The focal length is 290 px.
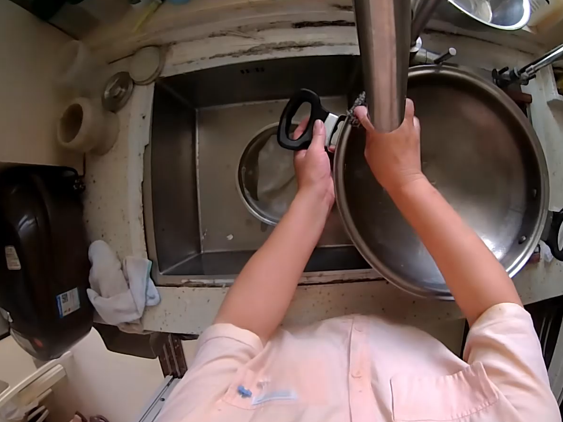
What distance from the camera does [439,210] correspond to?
0.973ft

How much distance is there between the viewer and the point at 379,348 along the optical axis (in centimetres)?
31.3

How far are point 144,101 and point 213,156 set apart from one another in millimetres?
248

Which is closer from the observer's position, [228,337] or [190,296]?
[228,337]

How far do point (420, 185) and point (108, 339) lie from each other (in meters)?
0.88

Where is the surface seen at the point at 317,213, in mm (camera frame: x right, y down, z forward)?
(46, 3, 369)

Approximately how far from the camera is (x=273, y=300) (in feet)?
1.14

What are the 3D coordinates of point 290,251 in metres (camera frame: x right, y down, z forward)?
(0.011, 0.049, 0.352)

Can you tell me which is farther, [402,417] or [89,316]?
[89,316]

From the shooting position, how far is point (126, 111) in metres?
0.51

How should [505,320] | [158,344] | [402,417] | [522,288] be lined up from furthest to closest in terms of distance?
[158,344] → [522,288] → [505,320] → [402,417]

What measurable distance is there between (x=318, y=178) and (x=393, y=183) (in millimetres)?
96

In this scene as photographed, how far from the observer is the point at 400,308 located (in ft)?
1.54

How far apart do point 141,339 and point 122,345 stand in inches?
3.74

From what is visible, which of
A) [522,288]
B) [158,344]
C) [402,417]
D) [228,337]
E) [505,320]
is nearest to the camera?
[402,417]

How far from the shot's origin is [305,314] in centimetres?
48.9

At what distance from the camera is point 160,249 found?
1.773ft

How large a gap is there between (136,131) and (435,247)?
549 mm

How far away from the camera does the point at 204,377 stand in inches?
9.62

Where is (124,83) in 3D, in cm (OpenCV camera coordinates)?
(-33.3, -26.5, 49.8)

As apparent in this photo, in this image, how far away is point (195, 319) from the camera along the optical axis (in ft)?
1.68

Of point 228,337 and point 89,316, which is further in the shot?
point 89,316

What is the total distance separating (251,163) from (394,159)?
398 mm
